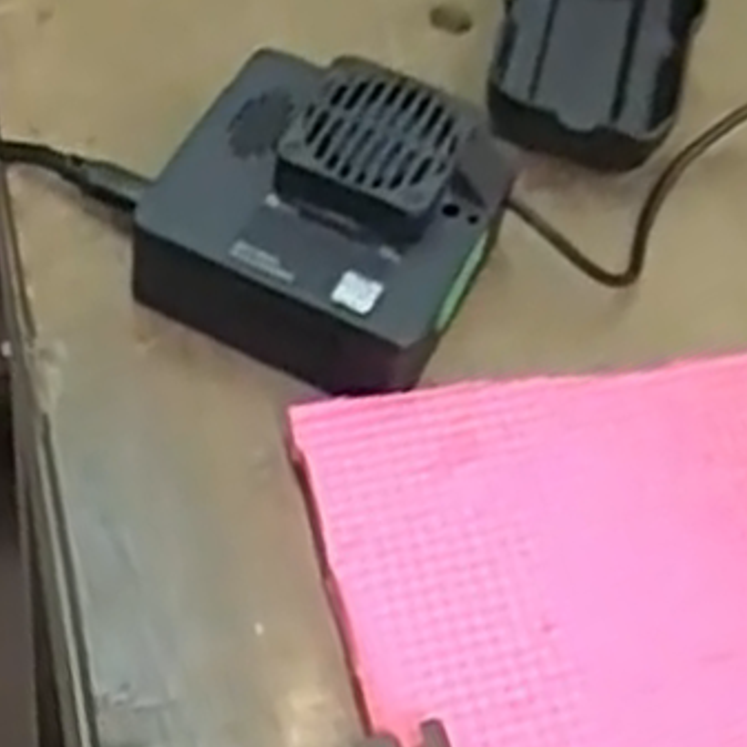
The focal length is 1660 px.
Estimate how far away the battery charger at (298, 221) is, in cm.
41.6
